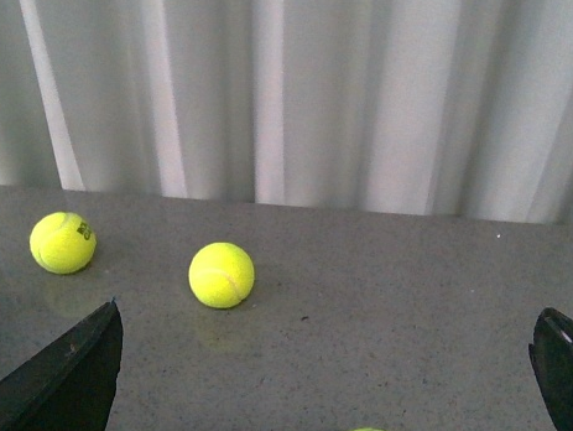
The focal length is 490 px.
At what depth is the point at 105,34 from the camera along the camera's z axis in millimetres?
630

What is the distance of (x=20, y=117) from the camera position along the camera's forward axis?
703mm

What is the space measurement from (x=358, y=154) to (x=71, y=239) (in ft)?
1.297

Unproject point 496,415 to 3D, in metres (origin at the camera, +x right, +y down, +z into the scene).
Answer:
(0.178, 0.169, 0.418)

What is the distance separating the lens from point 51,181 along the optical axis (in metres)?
0.758

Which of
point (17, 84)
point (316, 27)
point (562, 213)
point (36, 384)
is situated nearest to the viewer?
point (36, 384)

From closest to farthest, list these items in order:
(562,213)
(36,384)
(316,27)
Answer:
(36,384)
(316,27)
(562,213)

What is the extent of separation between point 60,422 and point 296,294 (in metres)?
0.473

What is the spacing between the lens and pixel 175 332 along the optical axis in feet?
1.604

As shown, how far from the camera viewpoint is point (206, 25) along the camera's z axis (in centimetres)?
60.6

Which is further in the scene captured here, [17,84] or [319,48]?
[17,84]

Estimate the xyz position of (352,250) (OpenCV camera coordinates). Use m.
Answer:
(0.082, 0.044, 0.622)

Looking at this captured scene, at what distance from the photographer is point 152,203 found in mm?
708

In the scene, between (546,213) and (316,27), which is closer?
(316,27)

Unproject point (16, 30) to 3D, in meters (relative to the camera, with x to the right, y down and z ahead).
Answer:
(-0.347, -0.238, 0.621)

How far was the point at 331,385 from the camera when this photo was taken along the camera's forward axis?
440 mm

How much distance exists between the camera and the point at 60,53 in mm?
612

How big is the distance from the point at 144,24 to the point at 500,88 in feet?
1.513

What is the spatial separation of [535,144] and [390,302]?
0.977ft

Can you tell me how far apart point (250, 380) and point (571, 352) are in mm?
383

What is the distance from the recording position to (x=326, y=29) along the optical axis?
0.594 meters

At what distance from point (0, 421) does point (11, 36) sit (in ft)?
2.298

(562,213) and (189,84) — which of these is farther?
(562,213)
